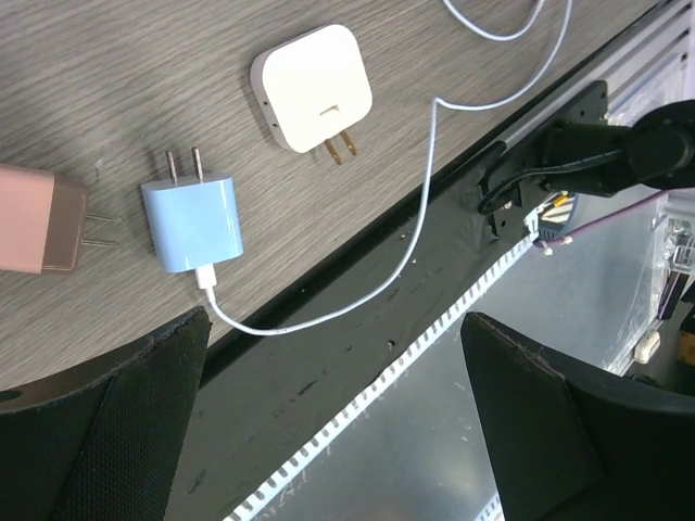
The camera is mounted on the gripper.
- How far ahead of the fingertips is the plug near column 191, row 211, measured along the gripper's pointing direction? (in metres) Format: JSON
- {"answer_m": 0.070}
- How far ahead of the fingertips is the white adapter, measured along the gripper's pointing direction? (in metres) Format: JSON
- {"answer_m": 0.143}
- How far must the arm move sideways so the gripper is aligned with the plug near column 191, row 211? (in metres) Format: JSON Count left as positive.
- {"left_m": 0.072}
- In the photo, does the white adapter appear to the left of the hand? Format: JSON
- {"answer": true}
